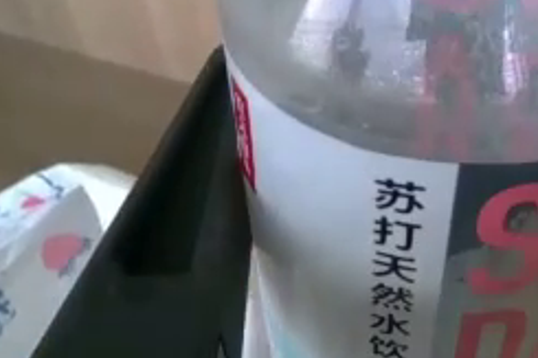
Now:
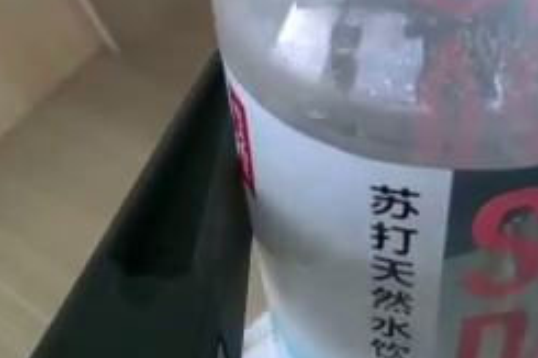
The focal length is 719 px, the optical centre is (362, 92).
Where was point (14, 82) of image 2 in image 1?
out of view
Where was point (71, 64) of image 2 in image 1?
out of view
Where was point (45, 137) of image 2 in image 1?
out of view
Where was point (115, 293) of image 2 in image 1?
on the gripper
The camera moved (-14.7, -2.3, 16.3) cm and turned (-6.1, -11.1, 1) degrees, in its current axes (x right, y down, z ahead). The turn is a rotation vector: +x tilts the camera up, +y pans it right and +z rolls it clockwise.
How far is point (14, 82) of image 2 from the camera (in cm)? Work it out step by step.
Match in image 1: out of view, so can't triangulate
Depth ≈ 56.6 cm
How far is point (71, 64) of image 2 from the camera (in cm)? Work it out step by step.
Match in image 1: out of view, so can't triangulate
Depth ≈ 59.8 cm
